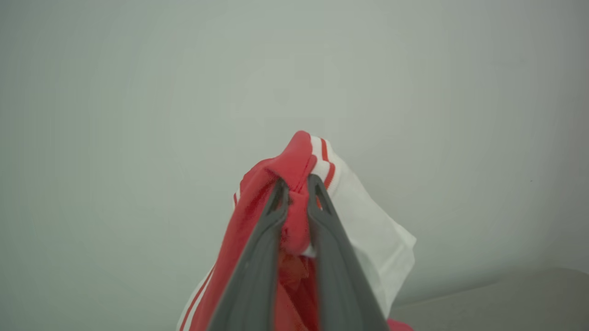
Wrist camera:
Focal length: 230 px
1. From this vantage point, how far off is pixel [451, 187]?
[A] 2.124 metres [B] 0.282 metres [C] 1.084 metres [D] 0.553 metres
[D]
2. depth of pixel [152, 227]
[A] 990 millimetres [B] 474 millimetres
[B]
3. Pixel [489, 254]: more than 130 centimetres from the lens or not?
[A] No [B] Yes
[A]
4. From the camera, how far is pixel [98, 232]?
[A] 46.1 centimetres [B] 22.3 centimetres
[A]
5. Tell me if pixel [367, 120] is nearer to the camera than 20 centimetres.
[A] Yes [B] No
[B]
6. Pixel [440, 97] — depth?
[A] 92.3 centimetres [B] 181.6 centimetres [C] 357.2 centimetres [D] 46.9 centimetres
[D]
